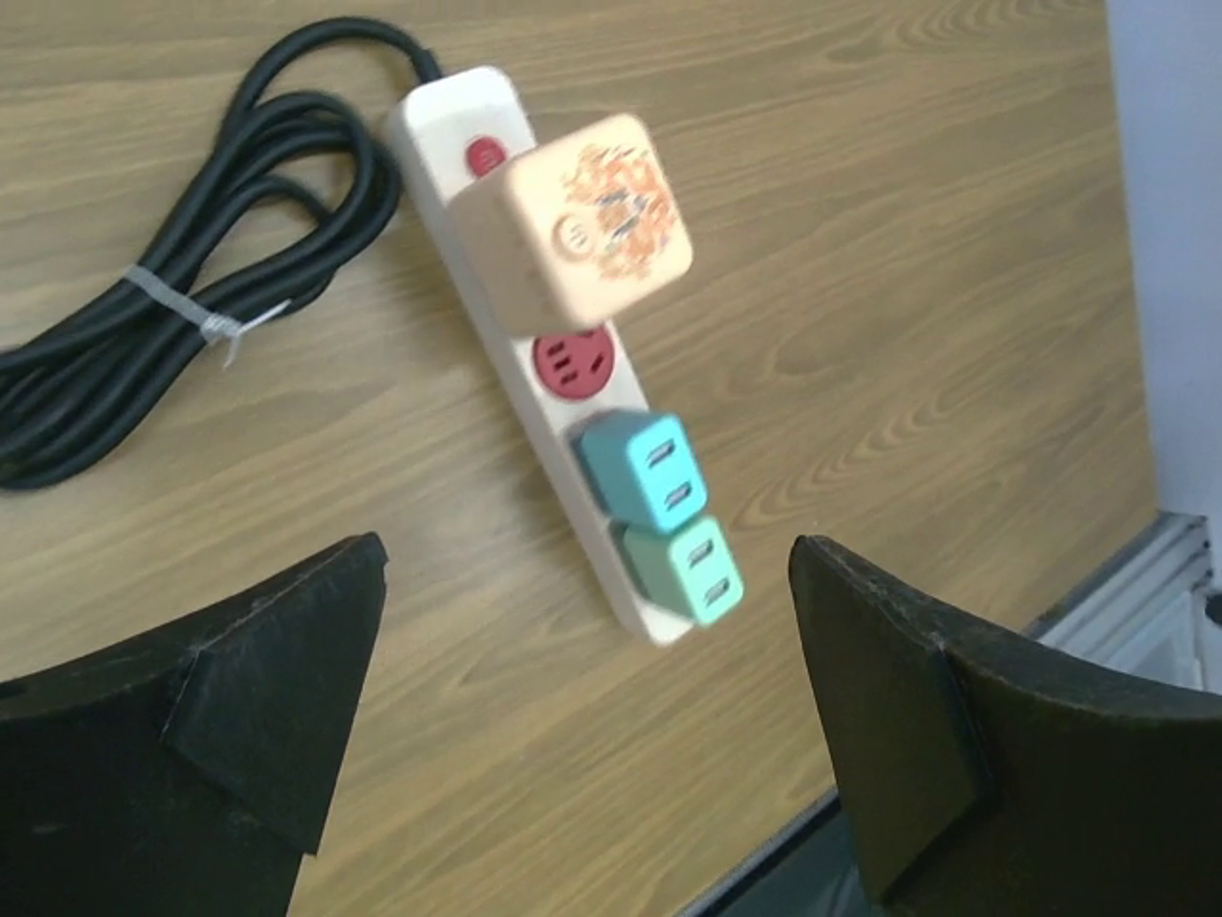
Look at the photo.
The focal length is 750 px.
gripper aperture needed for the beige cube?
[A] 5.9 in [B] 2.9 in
B
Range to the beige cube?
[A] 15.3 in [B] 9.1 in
B
